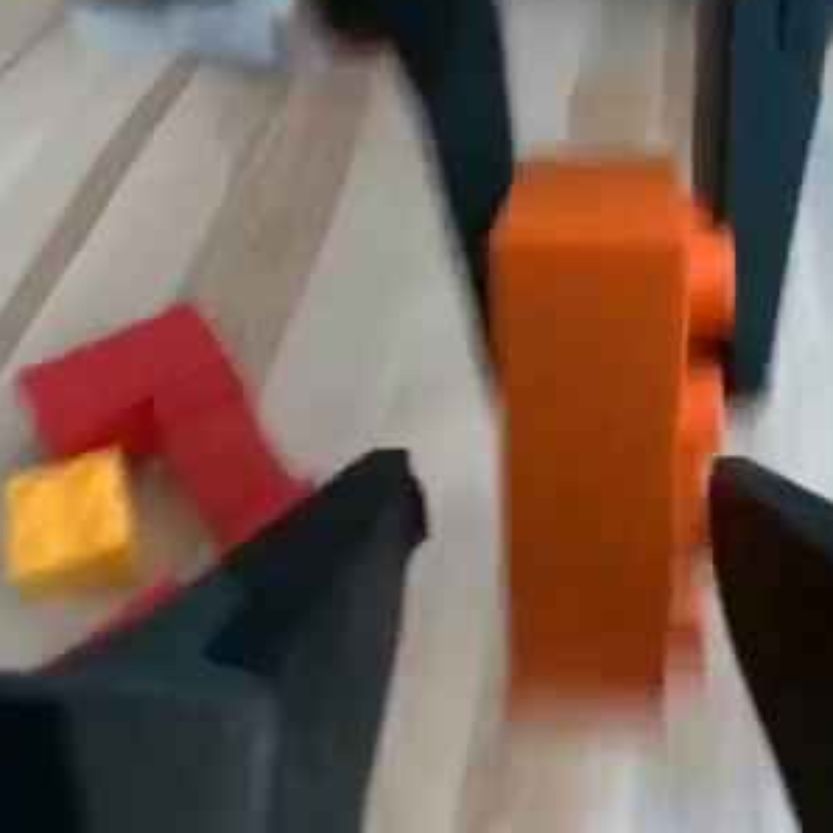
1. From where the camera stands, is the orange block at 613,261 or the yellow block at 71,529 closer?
The orange block is nearer the lens.
